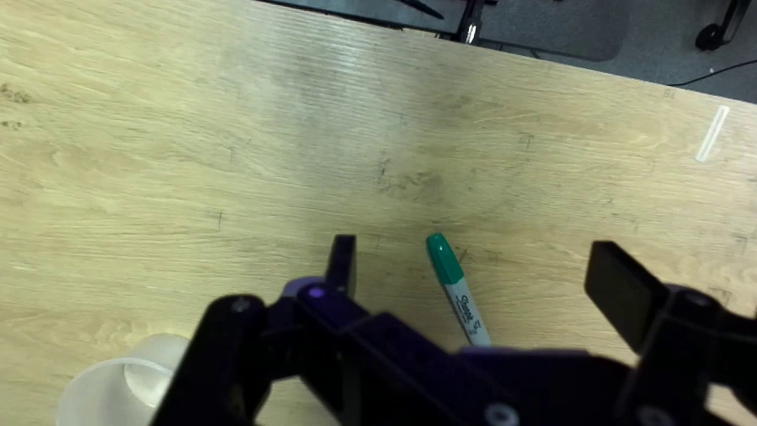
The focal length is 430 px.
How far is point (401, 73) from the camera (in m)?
0.402
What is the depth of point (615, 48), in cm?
49.4
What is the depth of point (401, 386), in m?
0.080
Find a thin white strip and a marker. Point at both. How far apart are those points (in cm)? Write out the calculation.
Thin white strip: at (712, 133), depth ≈ 43.6 cm
Marker: at (461, 295), depth ≈ 42.9 cm
Gap in the image plane ≈ 30.0 cm
Depth gap = 43.6 - 42.9 = 0.7 cm
Straight-line distance = sqrt(gap in the image plane^2 + depth gap^2) = sqrt(30.0^2 + 0.7^2) = 30.0 cm
